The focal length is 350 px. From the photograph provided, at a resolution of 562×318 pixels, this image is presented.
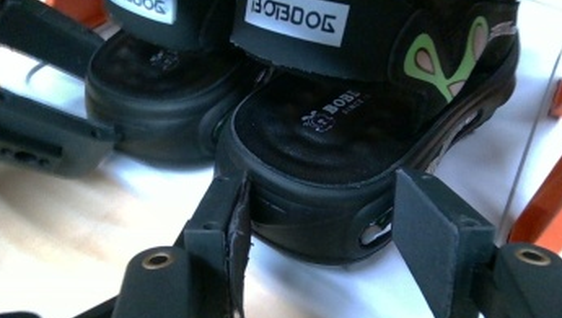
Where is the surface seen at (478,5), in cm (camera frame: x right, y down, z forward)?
(6.6, -5.1, 11.8)

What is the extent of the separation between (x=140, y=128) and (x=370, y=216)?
0.302ft

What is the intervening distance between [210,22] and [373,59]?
0.057 metres

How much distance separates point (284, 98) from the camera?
0.119 m

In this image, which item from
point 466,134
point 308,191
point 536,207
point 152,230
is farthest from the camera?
point 466,134

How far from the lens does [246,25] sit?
106 mm

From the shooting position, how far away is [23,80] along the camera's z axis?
183 mm

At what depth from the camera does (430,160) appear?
0.367 feet

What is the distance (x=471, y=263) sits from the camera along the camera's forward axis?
68 mm

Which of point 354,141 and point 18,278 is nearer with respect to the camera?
point 354,141

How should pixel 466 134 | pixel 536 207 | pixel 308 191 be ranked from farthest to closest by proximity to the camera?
pixel 466 134
pixel 536 207
pixel 308 191

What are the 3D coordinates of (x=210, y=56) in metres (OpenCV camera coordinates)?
(-0.028, -0.042, 0.146)

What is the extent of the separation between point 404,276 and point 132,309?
0.100m

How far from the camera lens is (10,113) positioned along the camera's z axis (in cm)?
11.1

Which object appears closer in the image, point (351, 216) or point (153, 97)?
point (351, 216)

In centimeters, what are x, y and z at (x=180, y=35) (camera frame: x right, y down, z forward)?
(-3.3, -4.1, 11.9)

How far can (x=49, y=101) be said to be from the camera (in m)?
0.175

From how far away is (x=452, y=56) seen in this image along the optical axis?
11.5cm

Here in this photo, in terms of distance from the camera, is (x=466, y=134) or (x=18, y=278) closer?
(x=18, y=278)

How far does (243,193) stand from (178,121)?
0.060 metres

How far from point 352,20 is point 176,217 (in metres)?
0.099

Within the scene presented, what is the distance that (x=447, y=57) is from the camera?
0.114 m

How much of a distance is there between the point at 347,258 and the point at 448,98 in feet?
0.205
